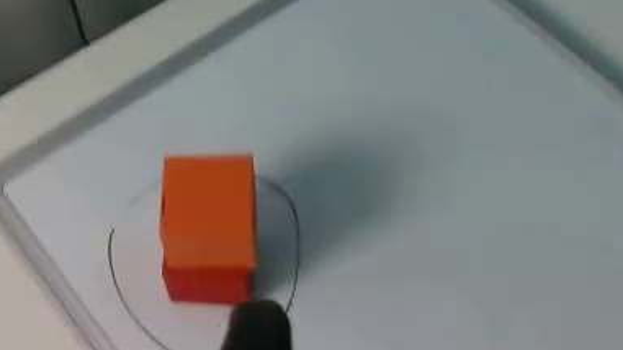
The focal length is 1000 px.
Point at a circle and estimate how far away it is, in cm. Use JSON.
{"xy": [190, 331], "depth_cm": 60.7}
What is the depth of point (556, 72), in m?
0.693
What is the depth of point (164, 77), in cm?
71.5
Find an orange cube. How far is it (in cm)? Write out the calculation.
Pixel: (208, 221)
Edge pixels: (161, 229), (255, 229)
Apparent size = 255 - 161 = 94 px
Physical size ~ 5.0 cm
Depth = focal length * physical size / apparent size = 1000 * 5.0 / 94 = 53.2 cm
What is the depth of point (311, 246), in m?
0.631
